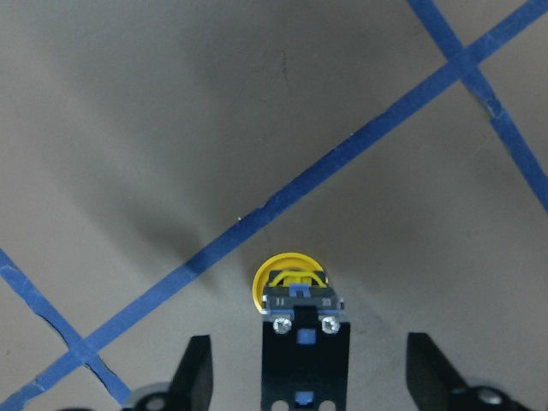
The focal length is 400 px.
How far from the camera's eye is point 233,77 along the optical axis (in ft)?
0.609

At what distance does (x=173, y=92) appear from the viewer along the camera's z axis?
187mm

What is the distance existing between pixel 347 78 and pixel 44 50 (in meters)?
0.140

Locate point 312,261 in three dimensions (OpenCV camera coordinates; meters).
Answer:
(0.016, 0.028, 0.199)

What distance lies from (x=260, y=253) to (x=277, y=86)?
81 mm

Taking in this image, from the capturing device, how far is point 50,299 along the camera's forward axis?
204 mm

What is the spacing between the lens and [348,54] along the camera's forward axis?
0.605ft

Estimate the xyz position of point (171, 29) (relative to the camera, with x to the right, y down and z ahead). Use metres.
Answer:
(-0.050, -0.080, 0.181)

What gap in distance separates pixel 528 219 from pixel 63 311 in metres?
0.241

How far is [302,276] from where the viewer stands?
0.175 m

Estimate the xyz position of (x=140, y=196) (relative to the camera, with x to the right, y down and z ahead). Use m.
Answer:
(-0.068, -0.004, 0.195)

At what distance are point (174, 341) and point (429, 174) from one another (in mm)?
155

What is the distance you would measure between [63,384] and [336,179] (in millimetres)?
181

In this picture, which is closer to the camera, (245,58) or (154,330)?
(245,58)

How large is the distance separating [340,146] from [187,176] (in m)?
0.075

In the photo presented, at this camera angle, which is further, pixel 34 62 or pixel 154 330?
pixel 154 330

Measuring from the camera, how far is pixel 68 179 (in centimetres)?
19.3

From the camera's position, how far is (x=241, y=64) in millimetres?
185

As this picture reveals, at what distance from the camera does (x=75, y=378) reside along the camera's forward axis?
21.3 cm

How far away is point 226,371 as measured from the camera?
21.3cm
